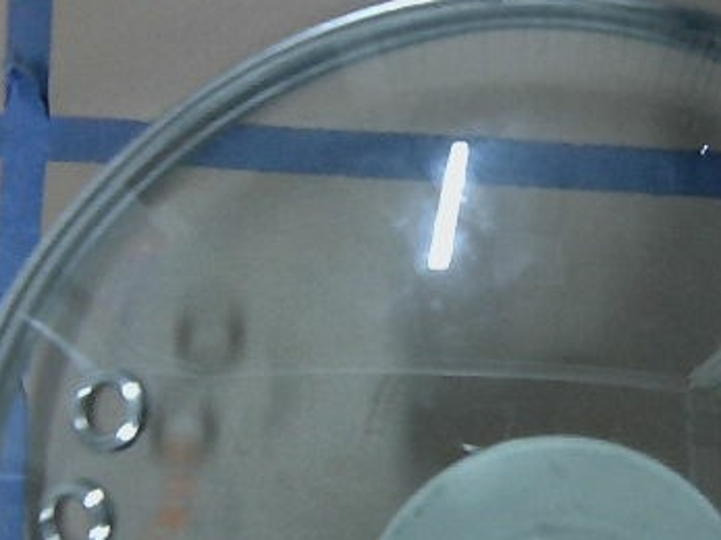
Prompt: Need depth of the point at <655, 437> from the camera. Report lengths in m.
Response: ~0.205 m

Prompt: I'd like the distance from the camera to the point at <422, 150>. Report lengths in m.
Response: ~0.211 m

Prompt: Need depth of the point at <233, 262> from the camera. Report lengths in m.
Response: ~0.214 m

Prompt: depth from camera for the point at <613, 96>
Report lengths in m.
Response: ~0.205 m

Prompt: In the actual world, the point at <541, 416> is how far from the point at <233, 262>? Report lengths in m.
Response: ~0.075 m

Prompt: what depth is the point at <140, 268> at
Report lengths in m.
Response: ~0.211 m

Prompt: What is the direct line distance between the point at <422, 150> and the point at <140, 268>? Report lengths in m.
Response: ~0.065 m

